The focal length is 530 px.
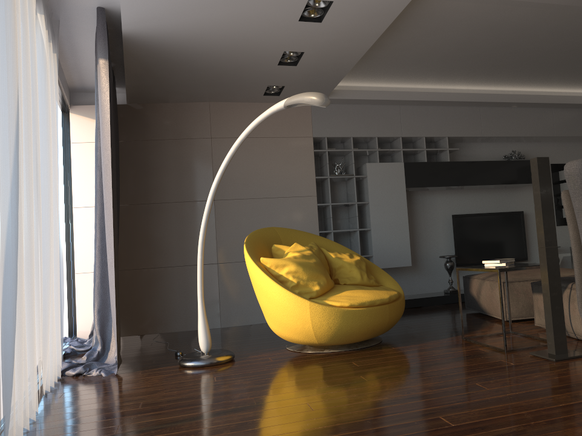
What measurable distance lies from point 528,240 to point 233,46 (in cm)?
495

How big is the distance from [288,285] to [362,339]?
69cm

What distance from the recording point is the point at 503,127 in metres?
6.76

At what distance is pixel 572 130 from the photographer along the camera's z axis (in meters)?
6.97

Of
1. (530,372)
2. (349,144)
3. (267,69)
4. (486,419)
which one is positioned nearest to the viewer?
(486,419)

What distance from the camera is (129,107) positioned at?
19.8 ft

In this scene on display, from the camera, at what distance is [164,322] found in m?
5.91

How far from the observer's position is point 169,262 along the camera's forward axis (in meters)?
5.95

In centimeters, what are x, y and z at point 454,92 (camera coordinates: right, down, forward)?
(207, -160, 655)

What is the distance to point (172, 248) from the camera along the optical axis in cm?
596

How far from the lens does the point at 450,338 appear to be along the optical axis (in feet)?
13.5

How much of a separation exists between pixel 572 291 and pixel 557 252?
575 mm

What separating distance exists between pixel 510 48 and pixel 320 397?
13.6ft

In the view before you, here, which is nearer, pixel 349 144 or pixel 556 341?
pixel 556 341

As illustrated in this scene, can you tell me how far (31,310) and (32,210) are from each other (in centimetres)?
51

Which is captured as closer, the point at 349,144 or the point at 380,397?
the point at 380,397

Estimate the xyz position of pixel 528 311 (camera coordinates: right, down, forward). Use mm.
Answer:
(2113, 835, 4555)

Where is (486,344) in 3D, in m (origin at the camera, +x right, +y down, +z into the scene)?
(1.39, 0.91, 3.69)

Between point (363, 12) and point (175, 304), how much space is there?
12.0 ft

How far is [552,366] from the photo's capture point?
2974 millimetres

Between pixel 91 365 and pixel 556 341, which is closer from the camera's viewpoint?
pixel 556 341

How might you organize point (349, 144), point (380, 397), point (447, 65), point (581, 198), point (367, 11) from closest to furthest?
1. point (581, 198)
2. point (380, 397)
3. point (367, 11)
4. point (447, 65)
5. point (349, 144)

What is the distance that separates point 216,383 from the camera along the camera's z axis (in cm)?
336
